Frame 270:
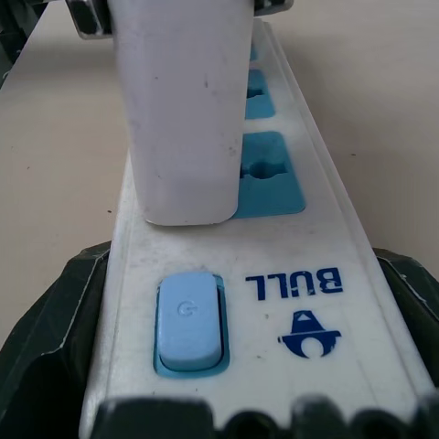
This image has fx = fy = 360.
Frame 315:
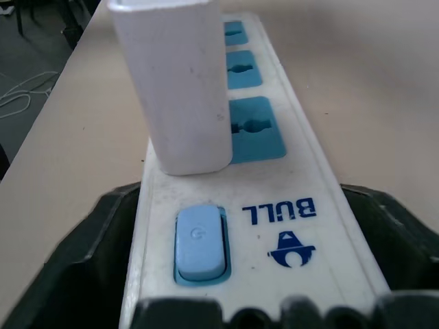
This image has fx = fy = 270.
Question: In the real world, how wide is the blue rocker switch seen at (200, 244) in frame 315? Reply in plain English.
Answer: The estimated width of the blue rocker switch seen at (200, 244) in frame 315 is 0.5 inches.

